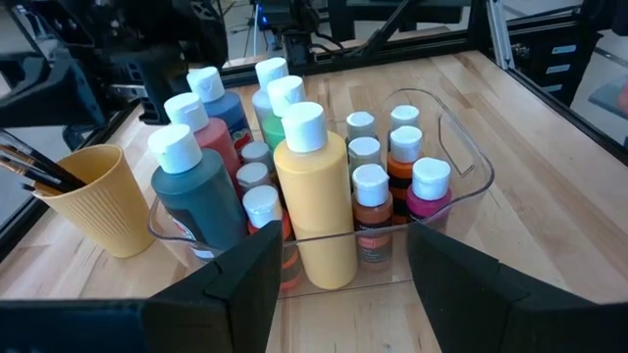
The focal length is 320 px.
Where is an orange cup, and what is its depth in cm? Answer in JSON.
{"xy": [93, 196], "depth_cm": 29.0}
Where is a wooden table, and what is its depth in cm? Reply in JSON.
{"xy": [549, 147], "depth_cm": 38.8}
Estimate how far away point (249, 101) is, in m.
0.615
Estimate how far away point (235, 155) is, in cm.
27.2
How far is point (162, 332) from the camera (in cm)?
3.9
